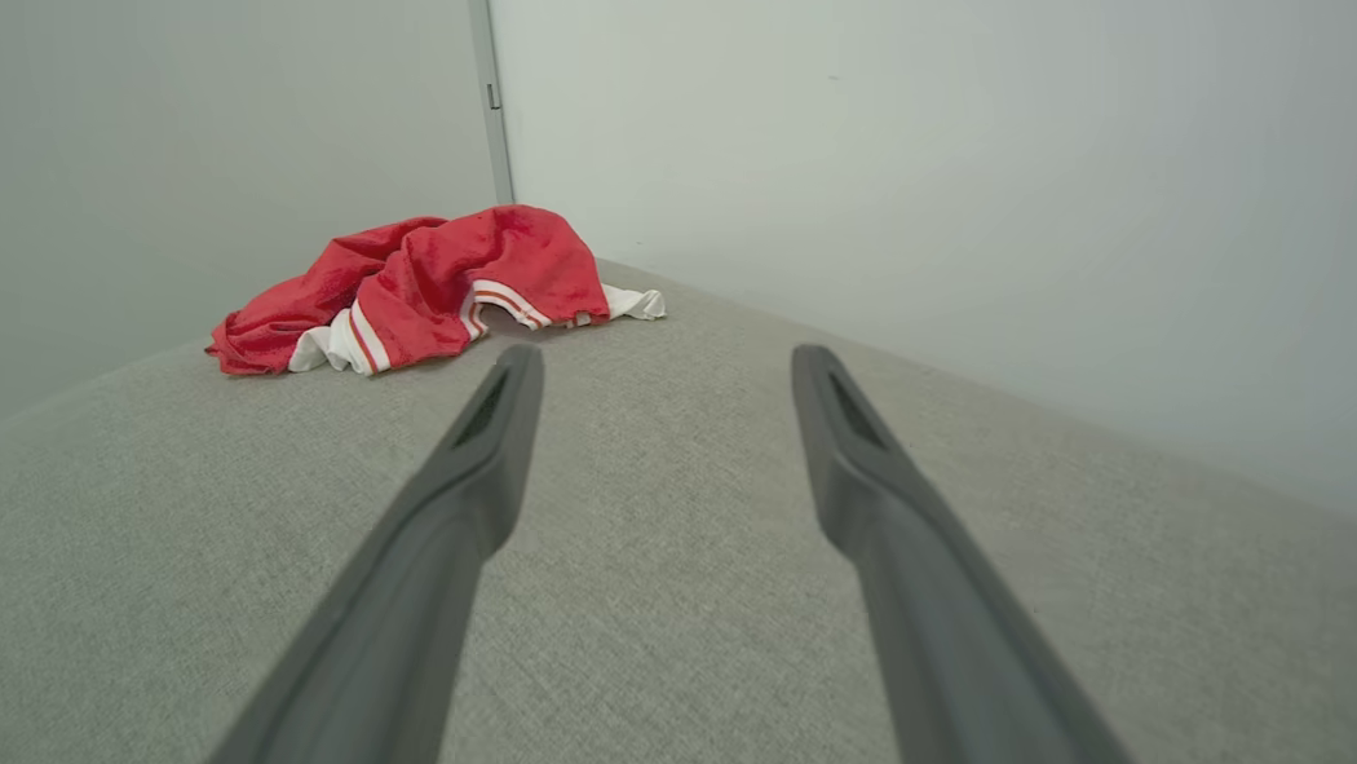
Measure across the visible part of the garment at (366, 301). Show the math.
True size ≈ 26.1 cm
Edges: (213, 331), (593, 257)
Size in pixels = √((593 - 213)² + (331 - 257)²) = 387 px
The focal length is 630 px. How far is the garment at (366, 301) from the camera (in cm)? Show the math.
Depth = focal length × true size / size in pixels = 630 × 26.1 / 387 = 42.5 cm
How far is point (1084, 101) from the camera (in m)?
0.467
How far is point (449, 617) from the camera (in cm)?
7.0
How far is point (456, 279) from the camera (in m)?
0.457
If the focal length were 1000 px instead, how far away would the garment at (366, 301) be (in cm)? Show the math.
Depth = focal length × true size / size in pixels = 1000 × 26.1 / 387 = 67.4 cm
